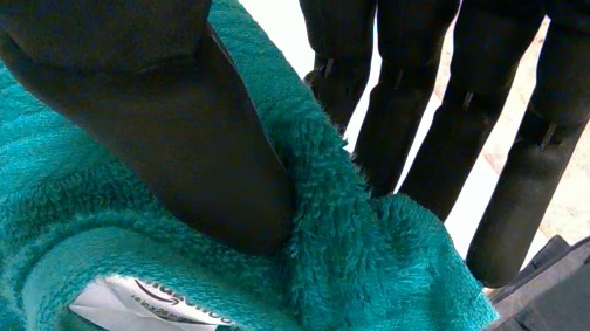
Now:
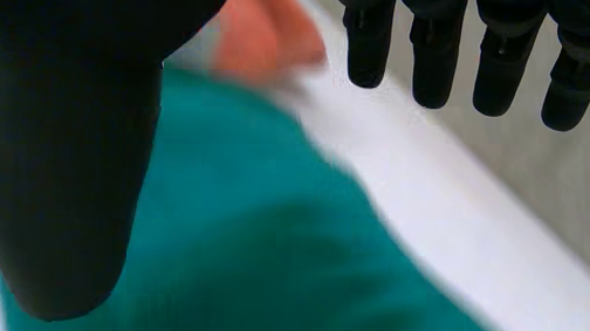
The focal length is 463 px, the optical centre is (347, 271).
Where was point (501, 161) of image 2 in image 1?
out of view
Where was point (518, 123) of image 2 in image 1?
out of view
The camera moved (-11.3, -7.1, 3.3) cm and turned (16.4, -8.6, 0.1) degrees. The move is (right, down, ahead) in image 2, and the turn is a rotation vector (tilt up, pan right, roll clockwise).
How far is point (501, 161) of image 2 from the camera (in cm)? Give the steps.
Same point in image 1: out of view, so can't triangulate
Depth ≈ 68.7 cm
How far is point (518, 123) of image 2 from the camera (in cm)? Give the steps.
Same point in image 1: out of view, so can't triangulate
Depth ≈ 66.6 cm
